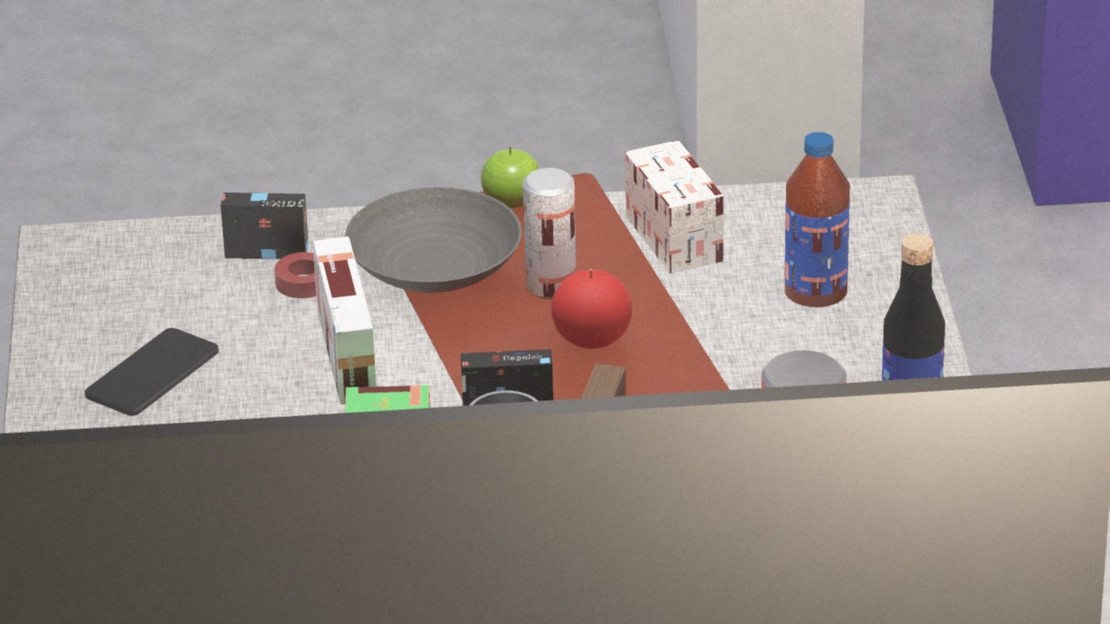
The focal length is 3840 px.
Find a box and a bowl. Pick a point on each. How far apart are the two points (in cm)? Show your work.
Box: at (264, 225), depth ≈ 407.7 cm
Bowl: at (434, 238), depth ≈ 411.7 cm
Difference in the image plane ≈ 18.0 cm
Depth difference = 411.7 − 407.7 = 4.0 cm
Straight-line distance = √(difference in the image plane² + depth difference²) = √(18.0² + 4.0²) = 18.4 cm
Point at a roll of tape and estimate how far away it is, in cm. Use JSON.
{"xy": [292, 276], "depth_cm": 403.7}
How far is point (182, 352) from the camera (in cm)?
394.2
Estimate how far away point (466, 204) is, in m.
4.12
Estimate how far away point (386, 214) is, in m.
4.12
